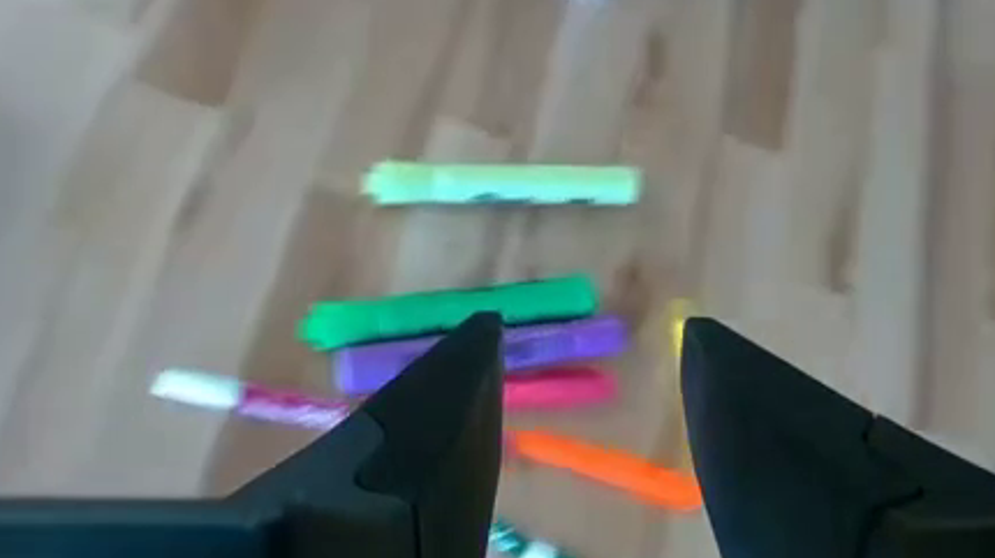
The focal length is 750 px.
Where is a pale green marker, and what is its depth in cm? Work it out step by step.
Location: (403, 184)
Edges: (364, 184), (639, 184)
Span in the image = 639 - 364 = 275 px
Real span ≈ 12.4 cm
Depth = focal length × real span / span in the image = 750 × 12.4 / 275 = 33.8 cm
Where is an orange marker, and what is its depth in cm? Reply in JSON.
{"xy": [660, 485], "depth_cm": 31.7}
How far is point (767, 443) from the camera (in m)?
0.078
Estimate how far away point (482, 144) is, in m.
0.345
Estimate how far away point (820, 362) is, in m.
0.364
